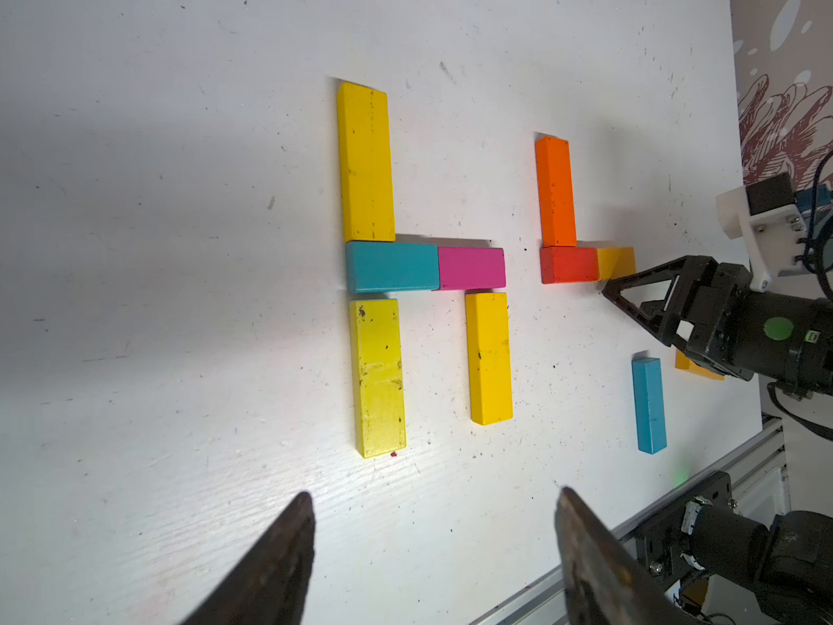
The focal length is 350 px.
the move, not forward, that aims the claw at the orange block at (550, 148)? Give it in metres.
0.101 to the right; 0.066 up

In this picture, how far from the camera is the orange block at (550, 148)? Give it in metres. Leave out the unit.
0.299

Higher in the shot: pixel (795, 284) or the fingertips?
pixel (795, 284)

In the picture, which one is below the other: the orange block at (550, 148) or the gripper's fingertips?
the gripper's fingertips

